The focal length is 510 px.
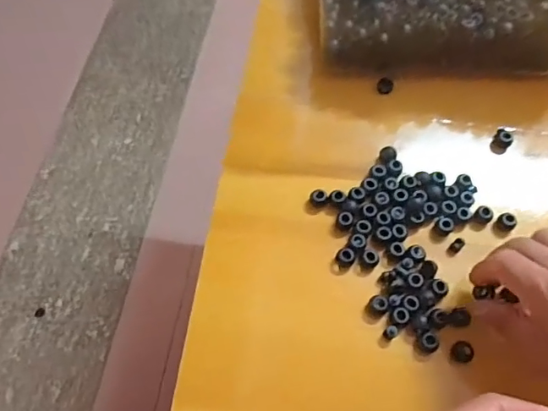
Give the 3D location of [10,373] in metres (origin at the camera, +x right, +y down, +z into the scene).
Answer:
(-0.429, 0.273, 0.825)

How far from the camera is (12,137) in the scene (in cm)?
130.7

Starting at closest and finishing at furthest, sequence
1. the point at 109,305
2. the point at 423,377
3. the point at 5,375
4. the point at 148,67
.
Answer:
the point at 423,377, the point at 5,375, the point at 109,305, the point at 148,67

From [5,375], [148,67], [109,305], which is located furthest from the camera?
[148,67]

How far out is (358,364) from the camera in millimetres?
387

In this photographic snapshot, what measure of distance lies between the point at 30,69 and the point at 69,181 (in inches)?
22.38

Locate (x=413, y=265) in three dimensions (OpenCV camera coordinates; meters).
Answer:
(0.112, 0.048, 0.407)

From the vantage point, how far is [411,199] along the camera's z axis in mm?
430

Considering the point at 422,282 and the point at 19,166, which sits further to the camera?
the point at 19,166

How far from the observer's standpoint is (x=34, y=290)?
911mm

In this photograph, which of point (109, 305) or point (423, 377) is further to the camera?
point (109, 305)

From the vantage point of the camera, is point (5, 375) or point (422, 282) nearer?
point (422, 282)

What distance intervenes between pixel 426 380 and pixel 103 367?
2.079 feet

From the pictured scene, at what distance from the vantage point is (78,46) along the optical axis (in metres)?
1.494

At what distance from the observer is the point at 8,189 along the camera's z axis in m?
1.242

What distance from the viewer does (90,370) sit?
84.3cm

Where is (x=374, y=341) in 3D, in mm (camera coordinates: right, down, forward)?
(77, 105, 391)

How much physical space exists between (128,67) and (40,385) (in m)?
0.699

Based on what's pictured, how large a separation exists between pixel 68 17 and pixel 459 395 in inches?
58.99

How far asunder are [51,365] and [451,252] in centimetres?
70.1

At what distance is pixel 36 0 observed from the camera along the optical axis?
4.700ft

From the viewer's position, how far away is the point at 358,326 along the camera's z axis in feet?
1.297

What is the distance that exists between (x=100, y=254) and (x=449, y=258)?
70.3 cm
